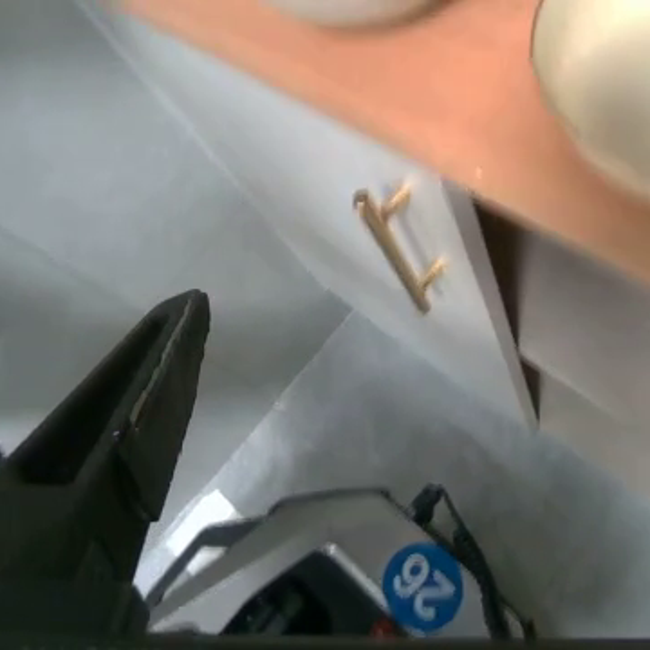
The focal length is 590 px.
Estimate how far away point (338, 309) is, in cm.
107.0
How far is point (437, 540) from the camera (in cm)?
75.3
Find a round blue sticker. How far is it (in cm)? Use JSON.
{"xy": [421, 575], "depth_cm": 72.5}
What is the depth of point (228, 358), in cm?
92.8
